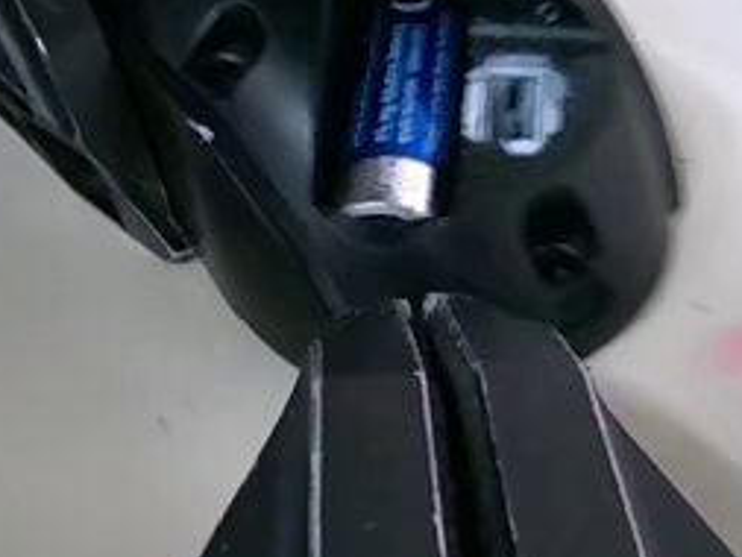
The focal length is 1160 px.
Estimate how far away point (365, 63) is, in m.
0.13
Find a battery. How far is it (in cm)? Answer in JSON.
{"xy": [397, 139], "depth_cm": 12.6}
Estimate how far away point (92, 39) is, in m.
0.14
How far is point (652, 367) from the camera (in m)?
0.13
